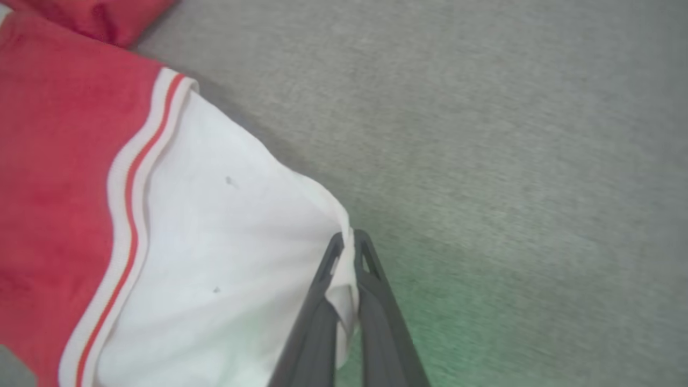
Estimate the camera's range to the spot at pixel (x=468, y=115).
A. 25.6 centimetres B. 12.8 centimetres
B.
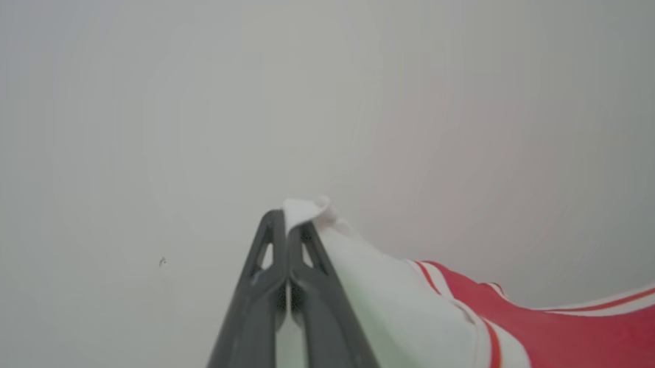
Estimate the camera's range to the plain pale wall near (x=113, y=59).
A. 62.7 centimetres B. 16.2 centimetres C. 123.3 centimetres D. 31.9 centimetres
D.
